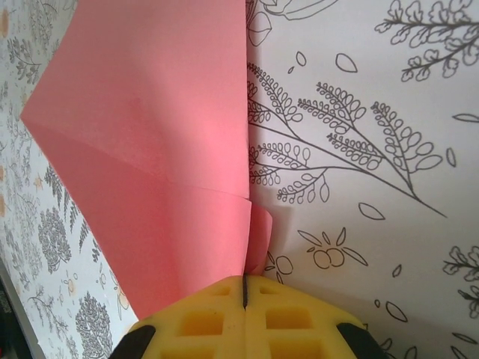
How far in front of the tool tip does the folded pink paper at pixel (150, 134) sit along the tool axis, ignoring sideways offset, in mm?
Around 53 mm to go.
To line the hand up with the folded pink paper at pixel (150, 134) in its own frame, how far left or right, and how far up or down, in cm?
The alignment correction needed for the folded pink paper at pixel (150, 134) in the end effector's frame is 4.0 cm to the left and 3.6 cm up.
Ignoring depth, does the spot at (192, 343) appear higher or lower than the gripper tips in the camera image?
The spot at (192, 343) is lower in the camera image.
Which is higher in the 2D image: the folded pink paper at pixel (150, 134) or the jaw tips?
In the 2D image, the folded pink paper at pixel (150, 134) appears higher than the jaw tips.
